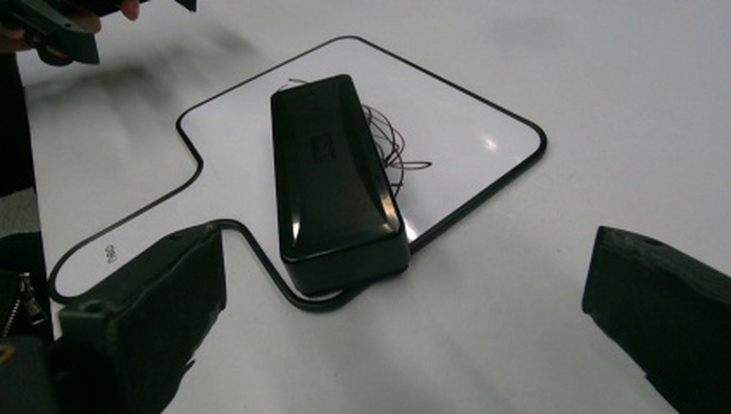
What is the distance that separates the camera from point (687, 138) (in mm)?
192

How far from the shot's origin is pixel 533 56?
26.2 centimetres

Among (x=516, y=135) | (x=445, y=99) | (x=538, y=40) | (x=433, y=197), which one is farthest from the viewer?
(x=538, y=40)

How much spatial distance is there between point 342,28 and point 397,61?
0.093m

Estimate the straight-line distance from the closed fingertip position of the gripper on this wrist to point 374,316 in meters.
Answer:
0.058

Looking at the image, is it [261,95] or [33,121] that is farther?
[33,121]

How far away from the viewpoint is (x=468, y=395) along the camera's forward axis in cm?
13.1

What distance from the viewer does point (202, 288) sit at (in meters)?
0.076

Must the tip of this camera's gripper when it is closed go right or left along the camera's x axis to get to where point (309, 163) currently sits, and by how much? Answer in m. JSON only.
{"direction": "left", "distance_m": 0.035}

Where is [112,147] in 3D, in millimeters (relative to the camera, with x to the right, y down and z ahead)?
(-184, -43, 272)

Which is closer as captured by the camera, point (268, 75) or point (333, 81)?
point (333, 81)

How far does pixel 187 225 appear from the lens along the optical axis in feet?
0.665

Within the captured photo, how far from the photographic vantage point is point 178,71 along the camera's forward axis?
0.337 metres

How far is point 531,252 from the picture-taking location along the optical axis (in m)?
0.163

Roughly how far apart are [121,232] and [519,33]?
0.303 meters

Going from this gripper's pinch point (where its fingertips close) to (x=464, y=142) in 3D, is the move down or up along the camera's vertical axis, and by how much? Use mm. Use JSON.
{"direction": "up", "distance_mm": 43}

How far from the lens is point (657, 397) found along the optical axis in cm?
12.2

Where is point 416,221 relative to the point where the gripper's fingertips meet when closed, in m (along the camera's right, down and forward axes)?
(0.016, 0.001, 0.068)

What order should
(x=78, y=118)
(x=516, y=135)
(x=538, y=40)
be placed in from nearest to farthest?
(x=516, y=135) → (x=538, y=40) → (x=78, y=118)

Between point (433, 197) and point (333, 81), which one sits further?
point (333, 81)

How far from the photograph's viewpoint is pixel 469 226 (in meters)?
0.177

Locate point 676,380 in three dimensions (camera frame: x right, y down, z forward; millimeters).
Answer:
(56, 31, 67)

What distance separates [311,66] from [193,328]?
26.1 centimetres

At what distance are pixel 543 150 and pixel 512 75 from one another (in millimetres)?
79

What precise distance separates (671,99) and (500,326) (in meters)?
0.177

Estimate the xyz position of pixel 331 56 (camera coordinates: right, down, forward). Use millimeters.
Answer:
(-27, -121, 302)

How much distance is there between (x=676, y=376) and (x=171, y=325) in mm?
91
